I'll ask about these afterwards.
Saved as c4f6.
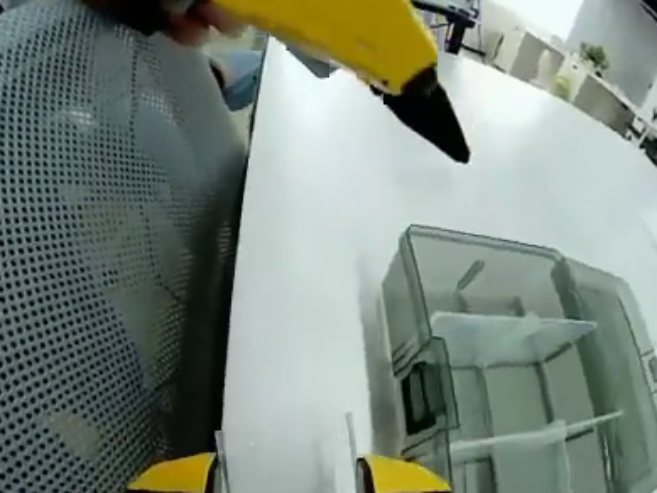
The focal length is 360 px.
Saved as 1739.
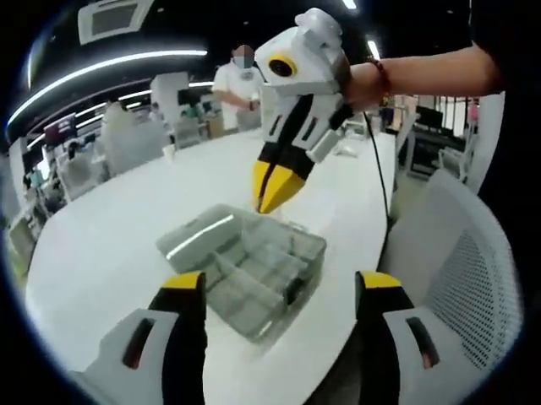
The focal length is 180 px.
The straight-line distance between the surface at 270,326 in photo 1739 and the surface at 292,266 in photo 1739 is 8 centimetres.
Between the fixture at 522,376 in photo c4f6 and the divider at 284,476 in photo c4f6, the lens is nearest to the divider.
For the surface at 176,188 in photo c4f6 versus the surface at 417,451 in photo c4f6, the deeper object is the surface at 176,188 in photo c4f6.
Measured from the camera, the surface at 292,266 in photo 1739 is 20 centimetres away.
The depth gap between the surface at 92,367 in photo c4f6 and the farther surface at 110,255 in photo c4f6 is 2 centimetres.
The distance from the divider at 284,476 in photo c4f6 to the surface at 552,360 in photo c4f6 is 17 centimetres.
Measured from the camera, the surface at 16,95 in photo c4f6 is 9 centimetres away.
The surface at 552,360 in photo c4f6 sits 18 centimetres from the camera.
